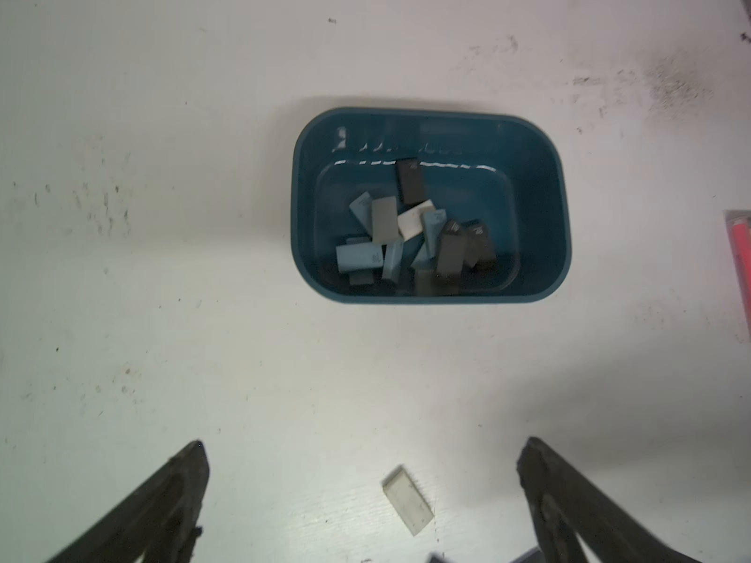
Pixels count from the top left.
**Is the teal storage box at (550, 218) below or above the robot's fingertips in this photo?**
In the photo, the teal storage box at (550, 218) is above the robot's fingertips.

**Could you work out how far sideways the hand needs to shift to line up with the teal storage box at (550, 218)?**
The off-center distance of the teal storage box at (550, 218) from the gripper centerline is 0.174 m to the right.

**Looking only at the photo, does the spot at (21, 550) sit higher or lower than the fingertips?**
The spot at (21, 550) is lower in the photo.

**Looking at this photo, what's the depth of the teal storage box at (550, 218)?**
The teal storage box at (550, 218) appears at a camera distance of 0.300 m.

